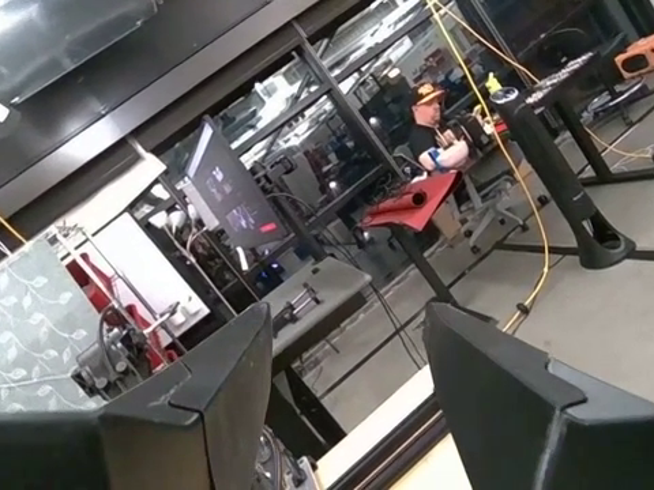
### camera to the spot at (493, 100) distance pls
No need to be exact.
Around 2.2 metres.

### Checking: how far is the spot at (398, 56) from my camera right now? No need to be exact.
Around 3.7 metres.

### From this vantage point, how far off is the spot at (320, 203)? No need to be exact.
Around 3.7 metres.

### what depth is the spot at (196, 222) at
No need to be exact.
Around 3.3 metres.

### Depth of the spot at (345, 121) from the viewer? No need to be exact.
Around 3.6 metres.

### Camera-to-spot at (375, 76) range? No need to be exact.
Around 3.6 metres.

